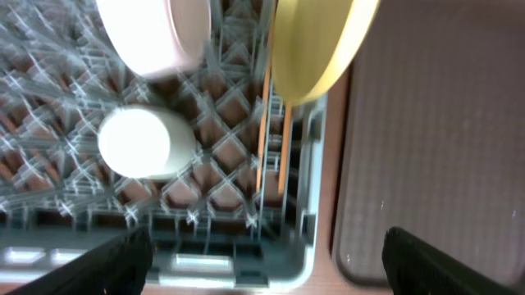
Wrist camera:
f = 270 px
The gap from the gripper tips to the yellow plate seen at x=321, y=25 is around 0.210 metres.
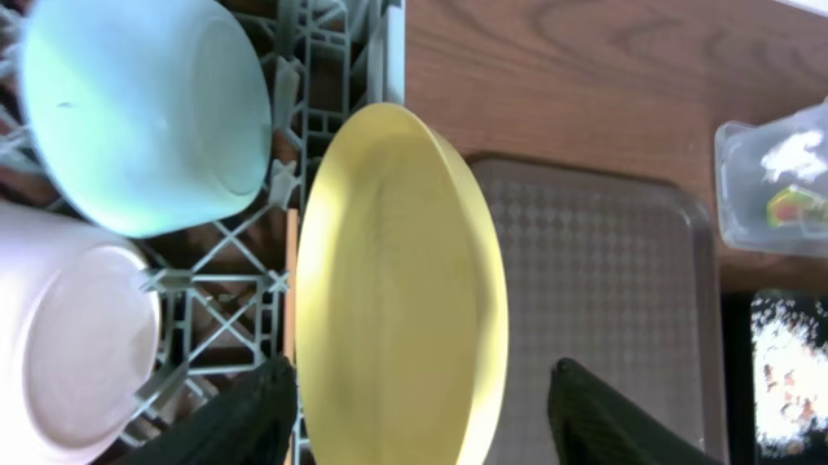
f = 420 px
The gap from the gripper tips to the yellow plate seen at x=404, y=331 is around 0.100 metres.
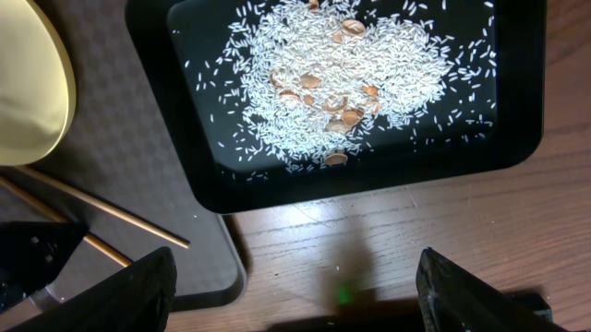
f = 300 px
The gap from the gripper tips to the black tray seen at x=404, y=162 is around 0.196 metres.
